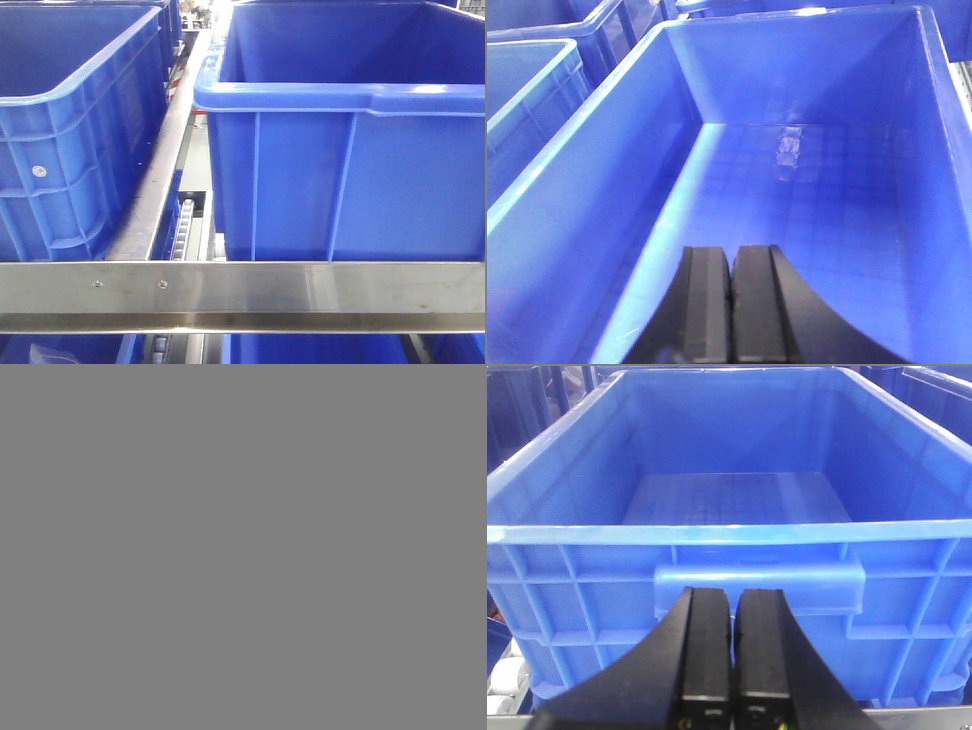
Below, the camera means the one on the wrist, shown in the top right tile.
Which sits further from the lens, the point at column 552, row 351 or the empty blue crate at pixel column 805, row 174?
empty blue crate at pixel column 805, row 174
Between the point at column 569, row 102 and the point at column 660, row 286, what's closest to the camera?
point at column 660, row 286
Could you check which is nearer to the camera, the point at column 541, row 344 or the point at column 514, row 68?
point at column 541, row 344
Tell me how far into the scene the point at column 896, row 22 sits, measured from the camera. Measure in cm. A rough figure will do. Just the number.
46
